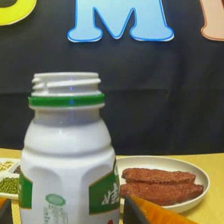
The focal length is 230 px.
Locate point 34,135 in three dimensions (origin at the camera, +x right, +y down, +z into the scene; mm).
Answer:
(-38, 13, 109)

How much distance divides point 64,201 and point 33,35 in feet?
2.50

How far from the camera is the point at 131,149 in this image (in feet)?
2.53

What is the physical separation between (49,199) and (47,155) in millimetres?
25

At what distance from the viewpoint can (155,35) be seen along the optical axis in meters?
0.74

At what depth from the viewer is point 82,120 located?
0.11 metres

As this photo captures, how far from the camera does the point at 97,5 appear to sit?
722 mm

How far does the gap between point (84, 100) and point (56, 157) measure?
0.109 feet

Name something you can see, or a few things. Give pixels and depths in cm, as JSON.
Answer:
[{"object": "round white plate", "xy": [201, 181], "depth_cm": 35.1}]

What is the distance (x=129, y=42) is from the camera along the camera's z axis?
73.6 centimetres

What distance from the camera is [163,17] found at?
0.73m

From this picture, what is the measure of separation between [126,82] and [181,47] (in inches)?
9.73

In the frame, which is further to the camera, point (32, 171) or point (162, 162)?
point (162, 162)

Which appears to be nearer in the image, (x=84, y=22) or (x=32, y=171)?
(x=32, y=171)

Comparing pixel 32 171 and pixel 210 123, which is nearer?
pixel 32 171

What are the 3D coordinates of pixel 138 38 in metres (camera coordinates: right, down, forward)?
(0.097, -0.284, 0.737)

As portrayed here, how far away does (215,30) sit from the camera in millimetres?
740

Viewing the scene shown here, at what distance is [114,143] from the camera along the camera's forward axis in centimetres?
76.8
